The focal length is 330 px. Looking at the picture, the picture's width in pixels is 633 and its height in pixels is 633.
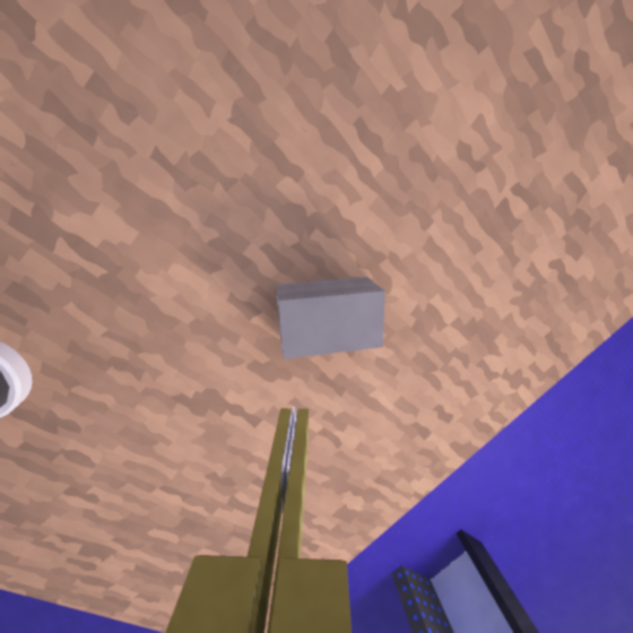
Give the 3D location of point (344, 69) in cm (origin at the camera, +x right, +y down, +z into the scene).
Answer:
(2.4, -21.8, 28.7)

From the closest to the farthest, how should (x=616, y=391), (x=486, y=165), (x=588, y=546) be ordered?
1. (x=486, y=165)
2. (x=616, y=391)
3. (x=588, y=546)

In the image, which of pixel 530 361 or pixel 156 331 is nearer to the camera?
pixel 156 331

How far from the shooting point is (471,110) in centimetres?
31.8

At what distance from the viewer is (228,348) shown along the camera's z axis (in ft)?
1.198

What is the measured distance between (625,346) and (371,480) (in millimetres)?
1433

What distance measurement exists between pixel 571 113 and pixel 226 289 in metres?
0.400

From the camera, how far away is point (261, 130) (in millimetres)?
294

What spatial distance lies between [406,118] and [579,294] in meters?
0.320

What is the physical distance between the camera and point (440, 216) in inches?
13.82

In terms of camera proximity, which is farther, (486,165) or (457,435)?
(457,435)

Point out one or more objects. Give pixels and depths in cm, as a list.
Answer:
- block (330, 317): 31.3 cm

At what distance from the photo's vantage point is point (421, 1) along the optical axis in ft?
0.915

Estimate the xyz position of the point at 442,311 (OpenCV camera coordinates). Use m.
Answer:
(0.153, -0.006, 0.395)

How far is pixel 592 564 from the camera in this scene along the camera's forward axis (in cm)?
190.6

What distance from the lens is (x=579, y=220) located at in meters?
0.382

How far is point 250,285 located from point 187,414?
17.6 cm

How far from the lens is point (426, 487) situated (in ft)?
1.661
